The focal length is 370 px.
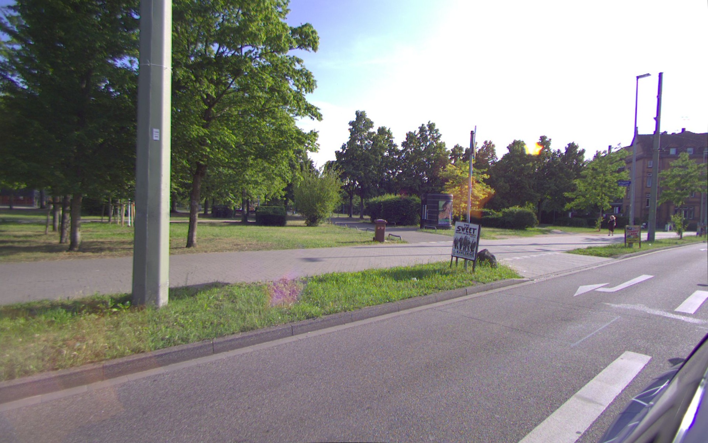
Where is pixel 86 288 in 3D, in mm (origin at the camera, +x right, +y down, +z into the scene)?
(-4070, 1062, 5673)

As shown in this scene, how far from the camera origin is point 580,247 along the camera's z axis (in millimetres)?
16298

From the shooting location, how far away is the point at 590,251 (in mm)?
15503

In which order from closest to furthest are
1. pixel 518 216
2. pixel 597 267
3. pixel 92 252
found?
pixel 92 252, pixel 597 267, pixel 518 216

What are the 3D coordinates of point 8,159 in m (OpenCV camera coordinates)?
(-7.88, -1.28, 8.46)

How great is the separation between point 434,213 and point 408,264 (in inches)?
759

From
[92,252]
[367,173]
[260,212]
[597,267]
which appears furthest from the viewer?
[367,173]

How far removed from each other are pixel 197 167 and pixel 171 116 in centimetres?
645

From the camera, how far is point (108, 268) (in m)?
7.19

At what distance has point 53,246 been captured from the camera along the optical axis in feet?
34.7

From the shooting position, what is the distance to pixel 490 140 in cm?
5379

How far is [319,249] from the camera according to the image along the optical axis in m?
11.5

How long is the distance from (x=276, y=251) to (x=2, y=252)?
20.8ft

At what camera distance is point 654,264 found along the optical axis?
12145mm

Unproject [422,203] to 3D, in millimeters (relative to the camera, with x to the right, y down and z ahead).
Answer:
(5810, -1016, 29201)

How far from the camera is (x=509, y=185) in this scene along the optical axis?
50394mm

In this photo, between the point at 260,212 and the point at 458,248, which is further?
the point at 260,212

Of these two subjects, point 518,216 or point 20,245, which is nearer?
point 20,245

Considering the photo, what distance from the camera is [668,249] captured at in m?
18.1

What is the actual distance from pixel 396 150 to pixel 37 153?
158 feet

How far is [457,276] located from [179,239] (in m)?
10.8

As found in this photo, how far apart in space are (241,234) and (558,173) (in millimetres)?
52774

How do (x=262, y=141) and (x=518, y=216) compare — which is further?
(x=518, y=216)
